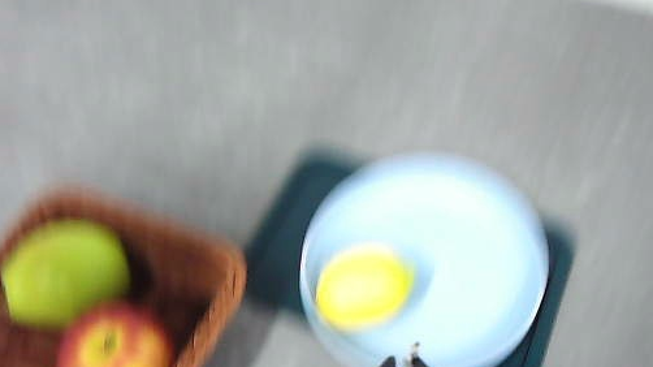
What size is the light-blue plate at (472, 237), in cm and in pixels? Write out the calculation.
True span ≈ 19.7 cm
Opposite edges: (302, 252), (545, 280)
Span in the image = √((545 - 302)² + (280 - 252)²) = 245 px
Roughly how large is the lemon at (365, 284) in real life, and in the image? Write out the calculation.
True span ≈ 7.3 cm
Opposite edges: (331, 325), (393, 251)
Span in the image = √((393 - 331)² + (325 - 251)²) = 97 px
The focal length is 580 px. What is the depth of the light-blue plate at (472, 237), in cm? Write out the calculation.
Depth = focal length × true span / span in the image = 580 × 19.7 / 245 = 46.6 cm
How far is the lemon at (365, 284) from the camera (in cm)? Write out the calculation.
Depth = focal length × true span / span in the image = 580 × 7.3 / 97 = 43.6 cm
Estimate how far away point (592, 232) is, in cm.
52.4
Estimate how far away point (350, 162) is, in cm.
56.4
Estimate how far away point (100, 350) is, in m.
0.39
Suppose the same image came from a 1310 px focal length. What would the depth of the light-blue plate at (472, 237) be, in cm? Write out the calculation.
Depth = focal length × true span / span in the image = 1310 × 19.7 / 245 = 105.3 cm
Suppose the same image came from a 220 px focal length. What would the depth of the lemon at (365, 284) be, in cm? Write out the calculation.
Depth = focal length × true span / span in the image = 220 × 7.3 / 97 = 16.6 cm
